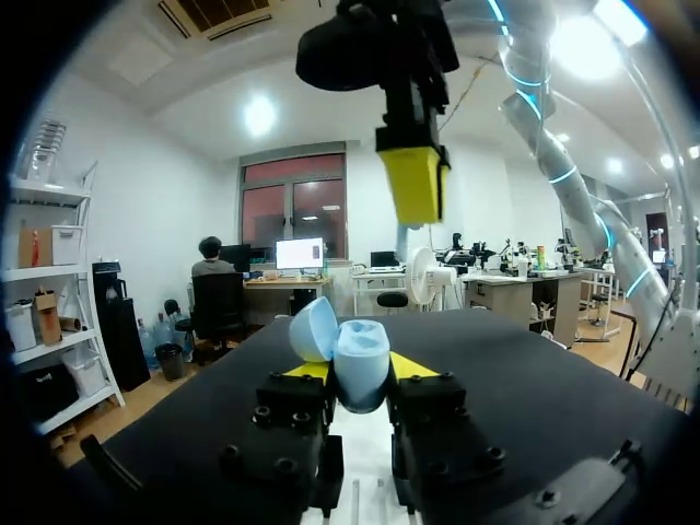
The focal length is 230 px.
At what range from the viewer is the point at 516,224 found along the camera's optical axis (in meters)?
2.41

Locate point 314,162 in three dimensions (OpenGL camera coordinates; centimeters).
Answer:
(-60.7, 139.1, -278.9)

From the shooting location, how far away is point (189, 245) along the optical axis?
214.9cm

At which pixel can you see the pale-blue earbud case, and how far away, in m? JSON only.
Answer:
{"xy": [348, 361], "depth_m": 0.092}

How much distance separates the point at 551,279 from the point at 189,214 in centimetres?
361.5

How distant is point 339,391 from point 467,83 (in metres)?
2.47

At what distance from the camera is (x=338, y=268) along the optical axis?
8.326ft

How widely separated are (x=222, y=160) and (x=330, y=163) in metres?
1.65

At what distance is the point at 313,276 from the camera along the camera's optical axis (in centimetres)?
220.4

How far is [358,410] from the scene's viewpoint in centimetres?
9.3

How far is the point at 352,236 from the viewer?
2.71 m

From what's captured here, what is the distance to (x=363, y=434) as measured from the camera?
18.6cm

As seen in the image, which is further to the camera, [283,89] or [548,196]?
[548,196]

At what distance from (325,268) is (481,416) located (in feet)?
7.39

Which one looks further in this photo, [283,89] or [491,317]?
[283,89]

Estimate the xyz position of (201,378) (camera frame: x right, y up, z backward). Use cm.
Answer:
(-25.9, -18.2, -27.7)

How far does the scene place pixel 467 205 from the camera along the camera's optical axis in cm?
246.1

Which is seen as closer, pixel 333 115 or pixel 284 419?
pixel 284 419
